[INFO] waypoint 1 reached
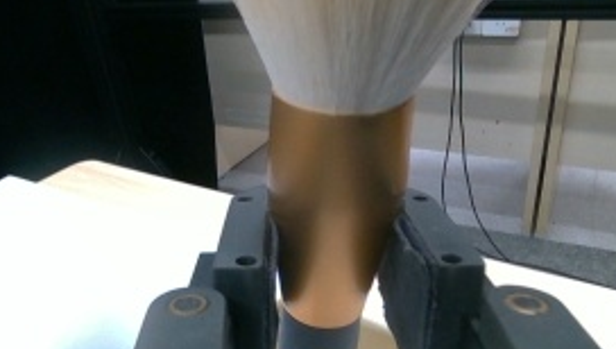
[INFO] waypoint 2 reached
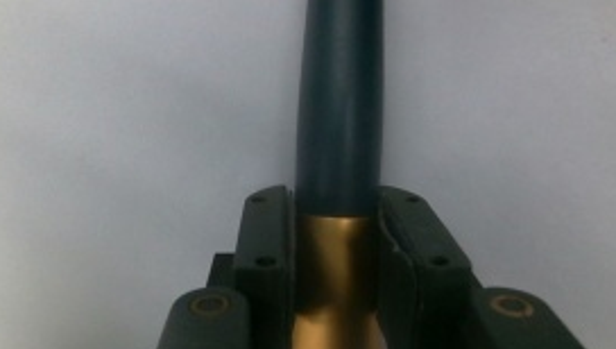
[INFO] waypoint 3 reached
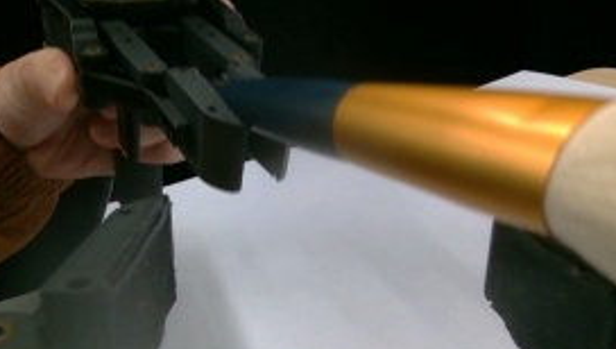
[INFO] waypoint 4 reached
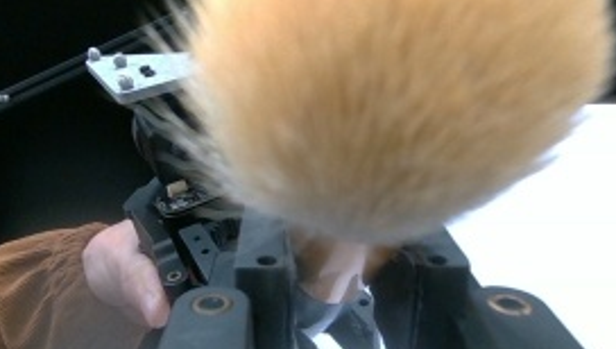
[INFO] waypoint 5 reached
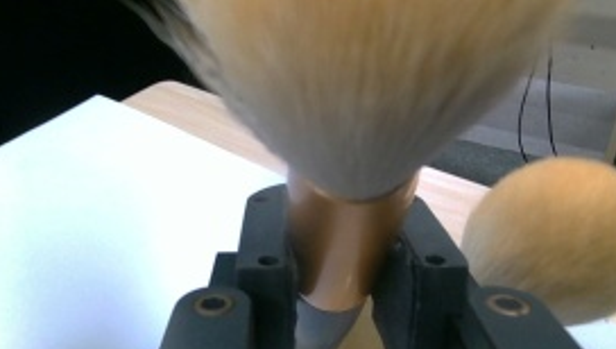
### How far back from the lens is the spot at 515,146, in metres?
Approximately 1.532 metres

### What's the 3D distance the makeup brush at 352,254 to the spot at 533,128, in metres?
Approximately 1.541 metres

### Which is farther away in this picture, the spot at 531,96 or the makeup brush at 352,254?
The spot at 531,96

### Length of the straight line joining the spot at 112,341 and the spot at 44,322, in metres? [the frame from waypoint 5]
Approximately 0.059 metres

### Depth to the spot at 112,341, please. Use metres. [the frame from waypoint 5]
Approximately 0.314 metres

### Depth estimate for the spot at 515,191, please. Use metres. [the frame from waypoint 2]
Approximately 0.107 metres

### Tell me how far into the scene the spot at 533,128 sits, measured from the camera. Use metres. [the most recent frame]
Approximately 1.475 metres

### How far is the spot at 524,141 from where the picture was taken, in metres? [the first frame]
Approximately 1.363 metres

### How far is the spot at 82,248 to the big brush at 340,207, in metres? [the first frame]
Approximately 0.393 metres

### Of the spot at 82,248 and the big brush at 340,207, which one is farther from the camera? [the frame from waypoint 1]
The spot at 82,248

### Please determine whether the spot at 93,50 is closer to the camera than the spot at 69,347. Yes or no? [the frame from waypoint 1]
No

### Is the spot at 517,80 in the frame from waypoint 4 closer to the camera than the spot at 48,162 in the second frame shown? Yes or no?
Yes

